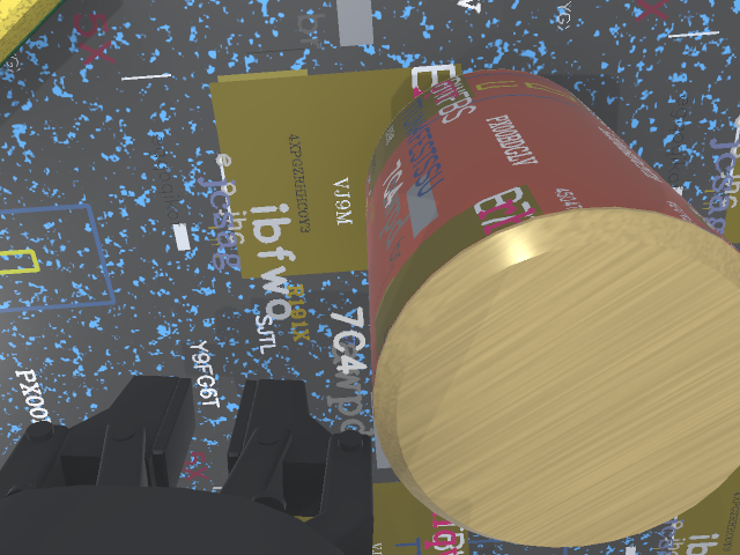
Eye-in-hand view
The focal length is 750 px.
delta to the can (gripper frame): 6.2 centimeters to the right, 3.5 centimeters up, 2.3 centimeters back.
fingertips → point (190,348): 9.9 centimeters.
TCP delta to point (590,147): 7.5 centimeters to the right, 5.2 centimeters up, 1.4 centimeters forward.
